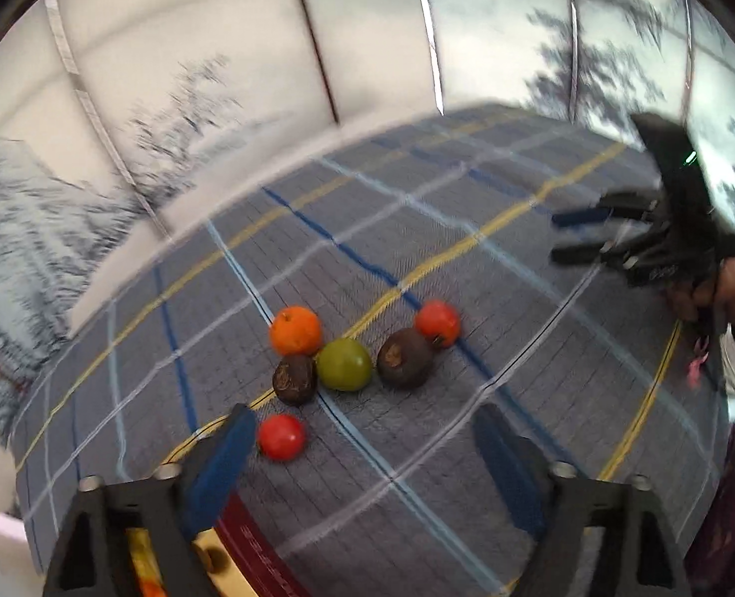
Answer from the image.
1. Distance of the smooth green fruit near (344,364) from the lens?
Around 7.6 inches.
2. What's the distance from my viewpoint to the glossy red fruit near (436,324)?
The glossy red fruit near (436,324) sits about 8.1 inches away.
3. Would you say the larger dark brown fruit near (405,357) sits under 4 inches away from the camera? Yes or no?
No
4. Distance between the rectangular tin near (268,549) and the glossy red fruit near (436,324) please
The distance is about 7.6 inches.
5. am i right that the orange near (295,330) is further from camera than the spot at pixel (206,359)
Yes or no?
No
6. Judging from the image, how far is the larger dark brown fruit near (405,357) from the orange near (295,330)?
It's about 3.3 inches.
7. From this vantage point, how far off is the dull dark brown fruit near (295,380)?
It's about 8.0 inches away.
